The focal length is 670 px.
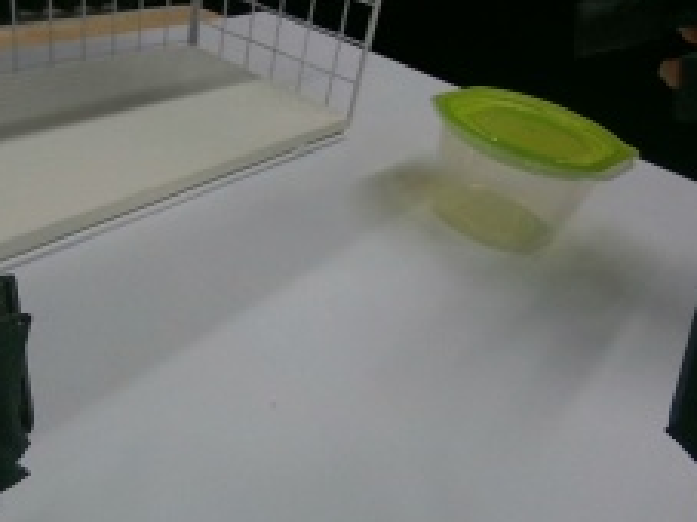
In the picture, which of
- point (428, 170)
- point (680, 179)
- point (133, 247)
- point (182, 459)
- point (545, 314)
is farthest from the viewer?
point (680, 179)

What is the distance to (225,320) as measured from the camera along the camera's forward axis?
0.915ft

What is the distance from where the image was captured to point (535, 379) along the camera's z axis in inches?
11.65

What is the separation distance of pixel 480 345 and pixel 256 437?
0.12 meters

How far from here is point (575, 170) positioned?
0.35 metres

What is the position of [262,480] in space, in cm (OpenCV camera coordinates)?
(-2.9, 7.3, 21.7)

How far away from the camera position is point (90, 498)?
0.20 metres

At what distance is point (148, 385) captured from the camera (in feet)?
0.79

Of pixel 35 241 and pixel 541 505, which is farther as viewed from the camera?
pixel 35 241

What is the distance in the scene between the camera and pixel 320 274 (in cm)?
32.5

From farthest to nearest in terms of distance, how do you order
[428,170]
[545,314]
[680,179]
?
[680,179]
[428,170]
[545,314]

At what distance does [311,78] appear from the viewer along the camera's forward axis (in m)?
0.55

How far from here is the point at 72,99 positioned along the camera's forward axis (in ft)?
1.28

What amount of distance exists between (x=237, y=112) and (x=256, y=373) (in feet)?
0.74

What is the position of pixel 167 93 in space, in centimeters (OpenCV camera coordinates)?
(-11.9, -10.9, 43.0)

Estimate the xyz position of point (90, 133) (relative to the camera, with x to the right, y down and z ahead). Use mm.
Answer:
(-143, -71, 361)

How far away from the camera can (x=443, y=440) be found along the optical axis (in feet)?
0.83

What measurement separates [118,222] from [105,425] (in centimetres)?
12.5

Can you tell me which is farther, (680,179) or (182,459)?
(680,179)

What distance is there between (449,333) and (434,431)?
65 mm

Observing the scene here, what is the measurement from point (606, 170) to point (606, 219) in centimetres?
10.9

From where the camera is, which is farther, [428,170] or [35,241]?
[428,170]

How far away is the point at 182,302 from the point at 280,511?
10.8 cm
